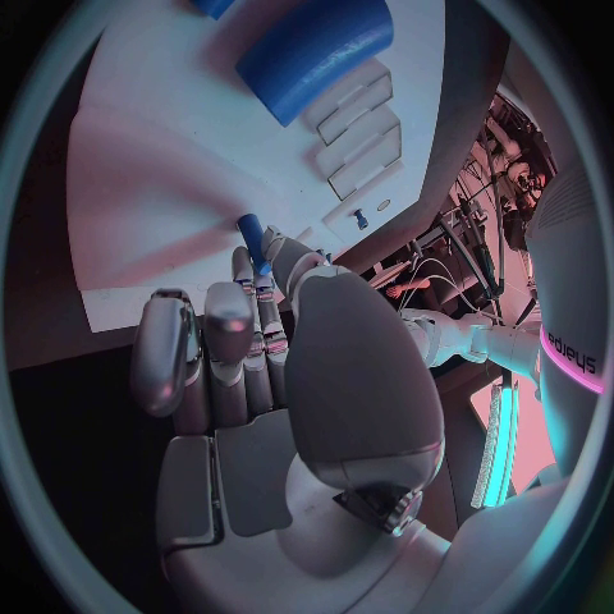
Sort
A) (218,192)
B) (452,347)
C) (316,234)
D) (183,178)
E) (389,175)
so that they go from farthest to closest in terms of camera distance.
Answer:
(452,347) → (316,234) → (389,175) → (218,192) → (183,178)

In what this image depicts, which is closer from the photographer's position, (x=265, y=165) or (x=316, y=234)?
(x=265, y=165)

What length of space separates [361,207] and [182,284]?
0.228m

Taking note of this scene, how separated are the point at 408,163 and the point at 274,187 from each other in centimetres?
17.0

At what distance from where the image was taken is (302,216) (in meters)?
0.179

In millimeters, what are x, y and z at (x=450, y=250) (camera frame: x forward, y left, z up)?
(1052, -1192, 360)

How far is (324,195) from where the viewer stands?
163mm

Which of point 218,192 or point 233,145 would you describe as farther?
point 218,192

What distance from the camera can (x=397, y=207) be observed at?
258 mm

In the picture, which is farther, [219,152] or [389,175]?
[389,175]

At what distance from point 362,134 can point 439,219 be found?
66.3cm

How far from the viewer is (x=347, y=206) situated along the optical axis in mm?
188

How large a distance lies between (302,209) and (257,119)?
9.7cm

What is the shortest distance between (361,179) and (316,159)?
0.045m

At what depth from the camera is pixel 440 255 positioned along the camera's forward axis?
1.136 metres

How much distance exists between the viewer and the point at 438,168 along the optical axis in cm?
19.4

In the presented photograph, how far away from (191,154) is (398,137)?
0.472ft

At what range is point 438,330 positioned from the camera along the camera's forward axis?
301 millimetres

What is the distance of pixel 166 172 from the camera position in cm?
6.9

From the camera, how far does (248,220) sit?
127mm

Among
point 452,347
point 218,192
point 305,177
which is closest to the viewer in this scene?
point 218,192

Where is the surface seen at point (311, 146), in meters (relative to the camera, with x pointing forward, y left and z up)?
(0.106, -0.007, 0.093)

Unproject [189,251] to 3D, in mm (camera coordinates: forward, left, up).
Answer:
(133, 101, 39)
